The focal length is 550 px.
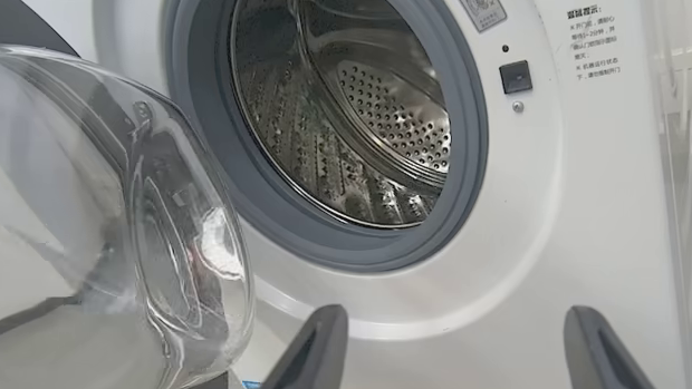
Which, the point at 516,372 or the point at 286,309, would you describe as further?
the point at 286,309

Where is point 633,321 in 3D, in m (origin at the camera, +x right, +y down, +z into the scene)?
(0.225, 0.101, 0.402)

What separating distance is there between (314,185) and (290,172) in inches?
1.15

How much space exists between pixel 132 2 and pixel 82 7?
4.7 cm

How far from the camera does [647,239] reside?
36.3cm

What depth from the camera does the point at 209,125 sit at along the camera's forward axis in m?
0.564

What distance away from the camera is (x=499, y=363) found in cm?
50.3

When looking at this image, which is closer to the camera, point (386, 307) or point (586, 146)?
point (586, 146)

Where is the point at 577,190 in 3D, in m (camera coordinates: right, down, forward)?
(0.164, -0.004, 0.375)

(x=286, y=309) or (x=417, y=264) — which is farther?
(x=286, y=309)

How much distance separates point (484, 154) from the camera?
1.386 ft

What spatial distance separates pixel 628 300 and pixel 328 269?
0.299m

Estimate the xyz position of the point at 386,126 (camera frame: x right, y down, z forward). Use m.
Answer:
(0.055, -0.093, 0.768)

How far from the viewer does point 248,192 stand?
1.889ft

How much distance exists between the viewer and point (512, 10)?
0.355m

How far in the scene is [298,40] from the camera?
727 mm

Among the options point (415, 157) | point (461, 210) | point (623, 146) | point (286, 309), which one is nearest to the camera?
point (623, 146)

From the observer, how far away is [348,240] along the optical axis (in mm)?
557

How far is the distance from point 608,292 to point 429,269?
0.565 ft

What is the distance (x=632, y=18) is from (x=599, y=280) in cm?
19.8

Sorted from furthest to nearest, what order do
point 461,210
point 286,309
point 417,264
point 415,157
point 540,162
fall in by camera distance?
point 415,157
point 286,309
point 417,264
point 461,210
point 540,162

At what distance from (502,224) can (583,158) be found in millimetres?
102

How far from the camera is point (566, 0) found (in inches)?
12.63
